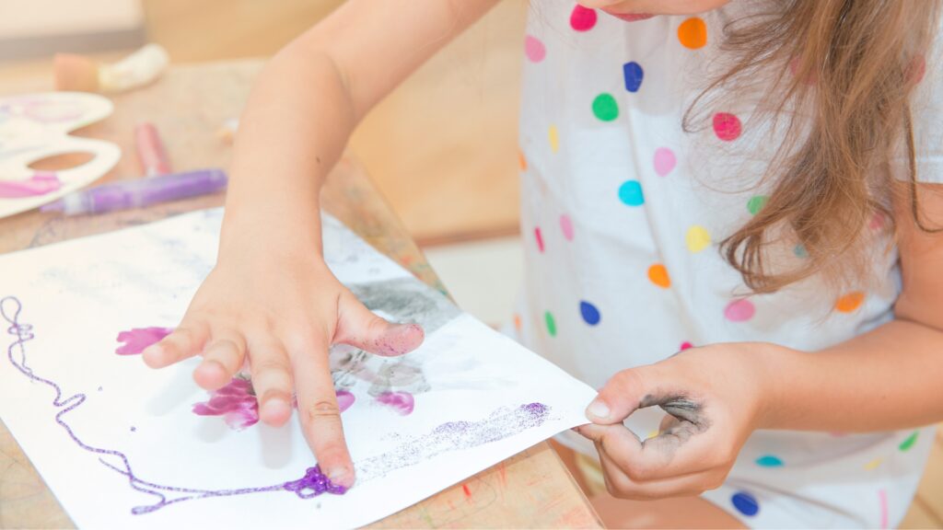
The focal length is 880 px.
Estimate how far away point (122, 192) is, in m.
0.648
